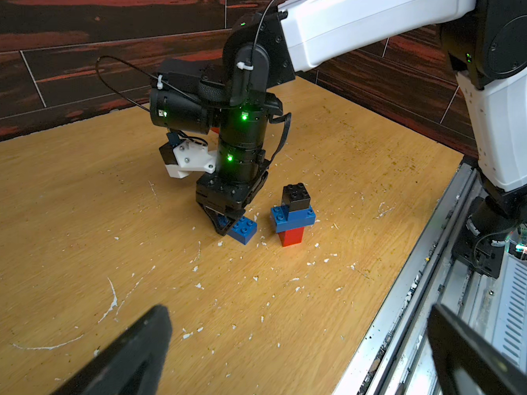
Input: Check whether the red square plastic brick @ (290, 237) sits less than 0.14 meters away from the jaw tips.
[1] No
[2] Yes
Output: 1
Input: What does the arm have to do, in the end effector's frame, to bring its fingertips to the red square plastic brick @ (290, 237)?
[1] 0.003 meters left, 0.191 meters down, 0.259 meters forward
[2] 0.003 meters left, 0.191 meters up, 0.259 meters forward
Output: 1
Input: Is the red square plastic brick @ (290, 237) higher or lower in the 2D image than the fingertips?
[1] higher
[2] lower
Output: 1
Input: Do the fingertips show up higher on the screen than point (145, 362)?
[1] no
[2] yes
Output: 2
